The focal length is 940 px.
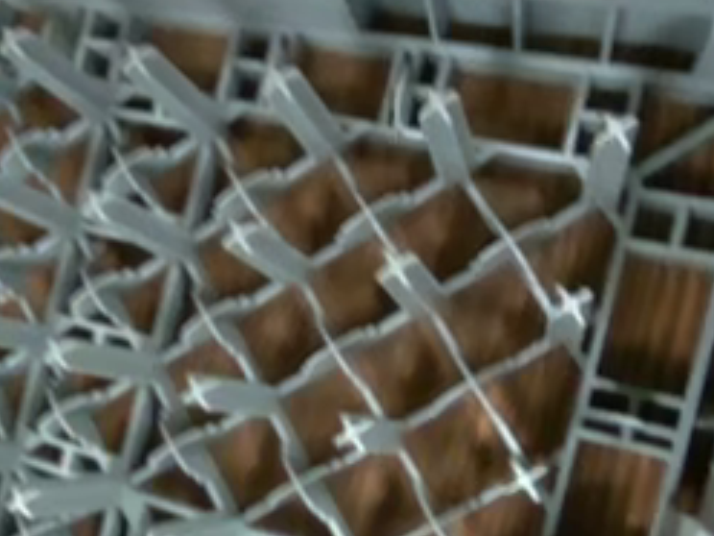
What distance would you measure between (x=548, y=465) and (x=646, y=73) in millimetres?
147

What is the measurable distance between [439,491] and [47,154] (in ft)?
0.734

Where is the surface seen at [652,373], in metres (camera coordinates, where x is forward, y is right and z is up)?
(0.351, 0.105, -0.039)

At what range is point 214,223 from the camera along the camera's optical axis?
15.17 inches

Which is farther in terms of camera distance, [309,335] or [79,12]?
[79,12]

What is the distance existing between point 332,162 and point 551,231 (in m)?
0.091

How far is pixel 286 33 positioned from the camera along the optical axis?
0.396 m

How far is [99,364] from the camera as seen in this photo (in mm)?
360

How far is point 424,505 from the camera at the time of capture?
0.356 meters

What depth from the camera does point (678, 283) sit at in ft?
1.165

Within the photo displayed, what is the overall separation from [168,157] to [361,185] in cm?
8.2

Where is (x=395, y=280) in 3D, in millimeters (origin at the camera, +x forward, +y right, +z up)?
(333, 12, -5)

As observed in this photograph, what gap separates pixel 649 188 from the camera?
1.192ft

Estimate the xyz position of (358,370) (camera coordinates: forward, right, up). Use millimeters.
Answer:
(372, 0, -41)

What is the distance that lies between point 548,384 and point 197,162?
0.169m

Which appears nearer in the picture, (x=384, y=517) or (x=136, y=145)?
(x=384, y=517)

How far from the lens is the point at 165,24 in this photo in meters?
0.415

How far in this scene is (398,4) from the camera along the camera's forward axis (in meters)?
0.369

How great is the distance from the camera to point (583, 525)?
346 millimetres

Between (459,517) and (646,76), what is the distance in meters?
0.176
